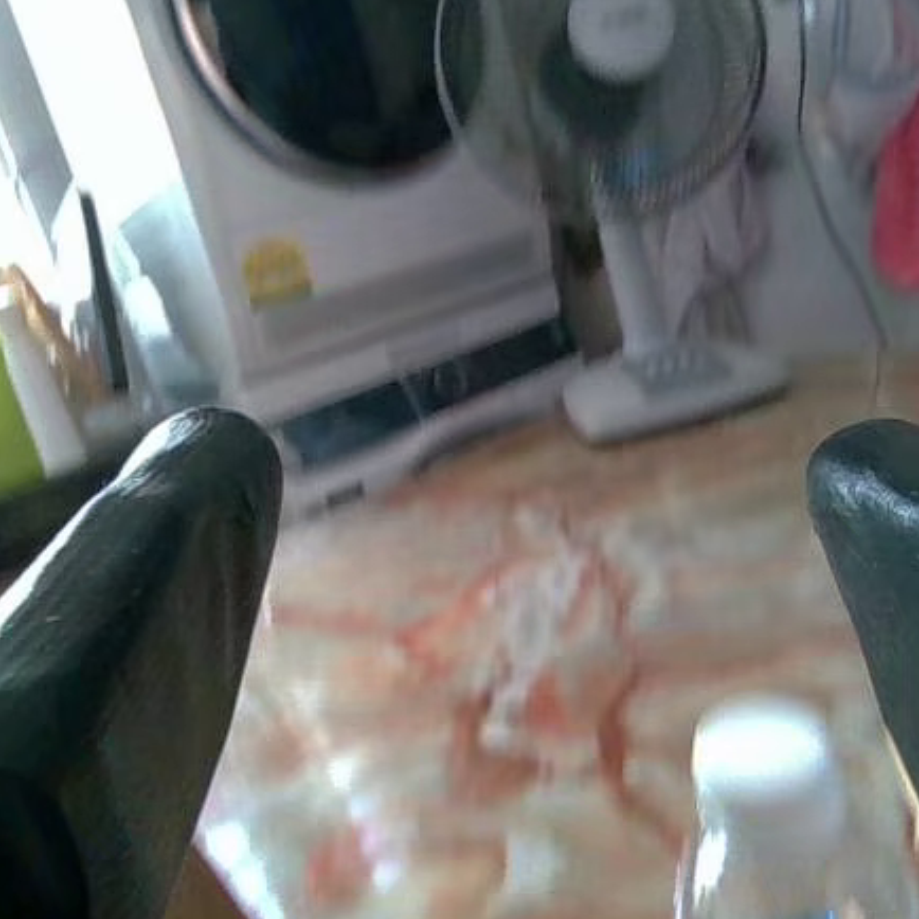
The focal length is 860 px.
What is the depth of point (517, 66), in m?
0.864
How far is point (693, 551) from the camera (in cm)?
60.0
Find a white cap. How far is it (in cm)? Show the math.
Pixel: (767, 769)
Opposite edges: (693, 778), (841, 778)
Size in pixels = 841 - 693 = 148 px
Real size ≈ 3.2 cm
Distance = focal length · real size / size in pixels = 860 · 3.2 / 148 = 18.6 cm
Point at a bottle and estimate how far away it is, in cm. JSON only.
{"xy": [780, 854], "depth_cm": 18.2}
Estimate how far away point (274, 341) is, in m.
1.073
